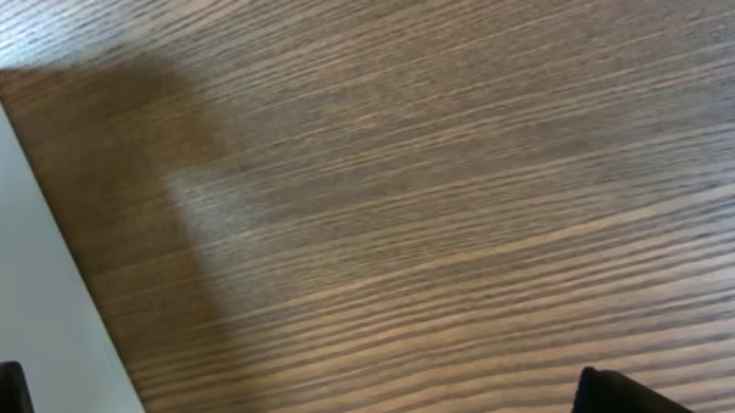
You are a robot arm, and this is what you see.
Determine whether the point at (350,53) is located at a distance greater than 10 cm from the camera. yes
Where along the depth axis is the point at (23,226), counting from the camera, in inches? That's 9.0 in.
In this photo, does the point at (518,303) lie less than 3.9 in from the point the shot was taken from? no
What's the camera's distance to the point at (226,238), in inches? It's about 9.5 in away.
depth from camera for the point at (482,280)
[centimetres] The depth is 23.1 cm.
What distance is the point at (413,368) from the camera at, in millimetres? 248 mm from the camera.
